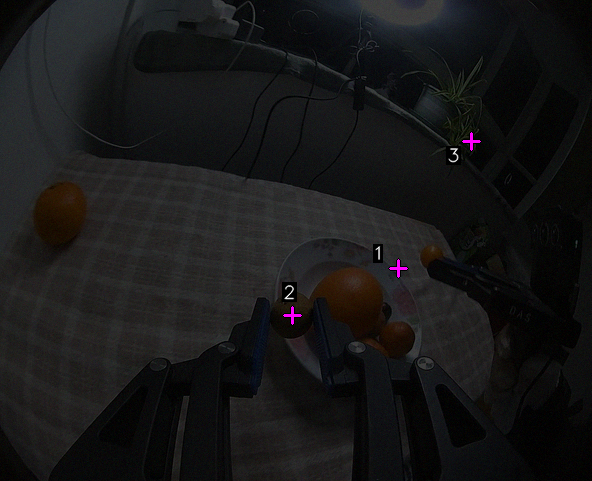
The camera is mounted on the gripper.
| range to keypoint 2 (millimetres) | 118 |
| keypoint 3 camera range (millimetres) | 327 |
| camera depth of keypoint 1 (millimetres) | 335 |
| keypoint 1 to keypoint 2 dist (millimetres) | 277 |
